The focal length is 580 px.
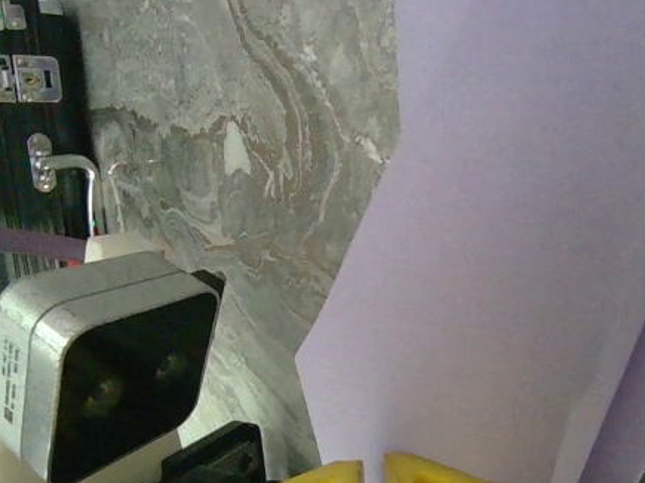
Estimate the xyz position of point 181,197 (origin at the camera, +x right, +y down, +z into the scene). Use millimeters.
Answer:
(-59, -18, 250)

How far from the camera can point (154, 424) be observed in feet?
0.466

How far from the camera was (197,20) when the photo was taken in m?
0.204

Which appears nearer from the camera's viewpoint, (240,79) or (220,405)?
(240,79)

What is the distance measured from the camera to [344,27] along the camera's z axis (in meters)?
0.129

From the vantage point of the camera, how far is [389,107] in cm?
11.9

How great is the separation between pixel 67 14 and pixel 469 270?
0.402 metres

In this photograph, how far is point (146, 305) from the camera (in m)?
0.124

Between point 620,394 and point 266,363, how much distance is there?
0.437 feet

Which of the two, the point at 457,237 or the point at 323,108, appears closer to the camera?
the point at 457,237

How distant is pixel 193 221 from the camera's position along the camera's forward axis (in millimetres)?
241

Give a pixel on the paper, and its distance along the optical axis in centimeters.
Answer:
(559, 206), 8.5 centimeters

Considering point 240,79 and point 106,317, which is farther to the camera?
point 240,79

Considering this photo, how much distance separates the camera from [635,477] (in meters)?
0.079

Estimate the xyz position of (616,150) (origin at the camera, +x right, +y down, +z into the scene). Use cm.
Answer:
(4.0, -1.2, 7.6)

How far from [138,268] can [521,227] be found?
0.088 m

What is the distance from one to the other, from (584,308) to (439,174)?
37 millimetres

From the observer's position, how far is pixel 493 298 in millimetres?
98
